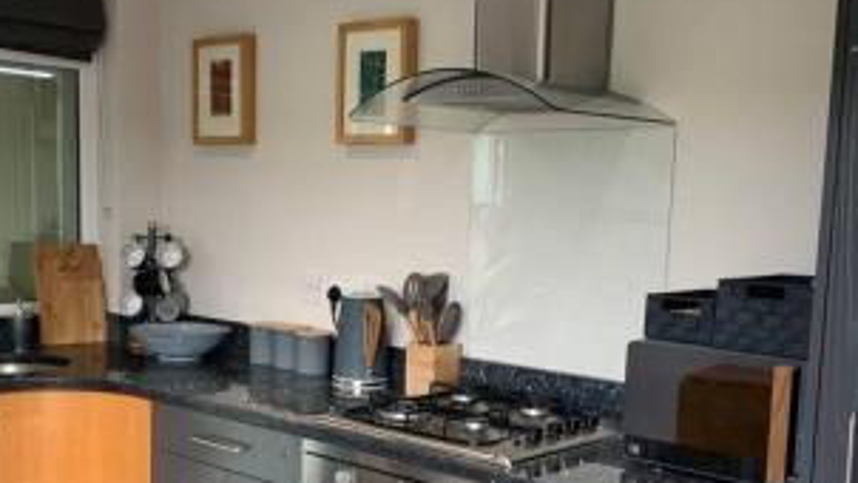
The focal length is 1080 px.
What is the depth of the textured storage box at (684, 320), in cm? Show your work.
Endpoints: (644, 317), (714, 317)
Actual size ≈ 14.8 cm
Apparent size = 714 − 644 = 70 px
Distance = focal length × actual size ÷ apparent size = 1080 × 14.8 ÷ 70 = 228.3 cm
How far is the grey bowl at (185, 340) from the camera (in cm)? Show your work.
Endpoints: (128, 332), (230, 332)
Actual size ≈ 33.5 cm
Apparent size = 230 − 128 = 102 px
Distance = focal length × actual size ÷ apparent size = 1080 × 33.5 ÷ 102 = 354.7 cm
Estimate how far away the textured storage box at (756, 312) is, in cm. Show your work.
Endpoints: (713, 317), (812, 317)
Actual size ≈ 19.4 cm
Apparent size = 812 − 713 = 99 px
Distance = focal length × actual size ÷ apparent size = 1080 × 19.4 ÷ 99 = 211.6 cm
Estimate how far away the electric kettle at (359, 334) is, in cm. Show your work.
Endpoints: (355, 292), (361, 395)
Actual size ≈ 30.1 cm
Apparent size = √((361 − 355)² + (395 − 292)²) = 103 px
Distance = focal length × actual size ÷ apparent size = 1080 × 30.1 ÷ 103 = 315.6 cm
